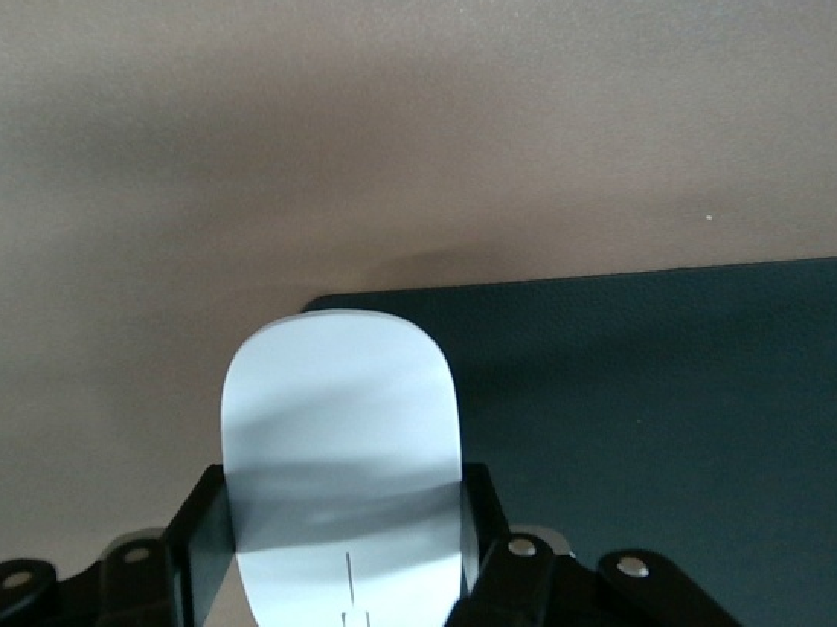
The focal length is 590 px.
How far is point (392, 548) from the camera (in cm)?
15.4
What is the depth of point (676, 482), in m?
0.204
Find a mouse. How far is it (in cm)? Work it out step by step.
Pixel: (342, 459)
Edges: (226, 486), (461, 459)
Span in the image = √((461 − 226)² + (486 − 459)²) = 237 px
Actual span ≈ 5.9 cm
Distance = focal length × actual span ÷ span in the image = 590 × 5.9 ÷ 237 = 14.7 cm
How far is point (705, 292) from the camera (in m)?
0.180
